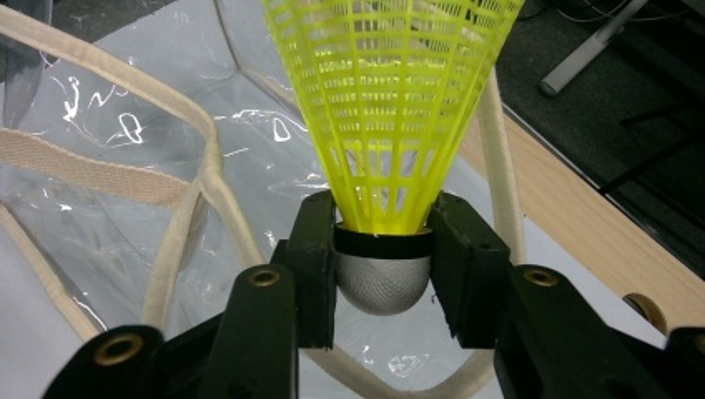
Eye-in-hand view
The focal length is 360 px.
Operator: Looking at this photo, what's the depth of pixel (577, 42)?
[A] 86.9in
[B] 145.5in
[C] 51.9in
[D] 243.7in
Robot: C
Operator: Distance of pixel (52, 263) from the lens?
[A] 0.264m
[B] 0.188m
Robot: A
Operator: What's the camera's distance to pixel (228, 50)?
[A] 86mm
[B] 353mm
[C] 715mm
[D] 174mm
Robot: B
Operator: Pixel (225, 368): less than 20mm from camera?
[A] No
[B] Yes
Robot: A
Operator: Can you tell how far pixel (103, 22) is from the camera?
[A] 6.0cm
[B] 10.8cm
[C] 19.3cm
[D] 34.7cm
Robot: D
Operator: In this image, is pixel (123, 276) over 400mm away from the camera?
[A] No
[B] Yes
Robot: A
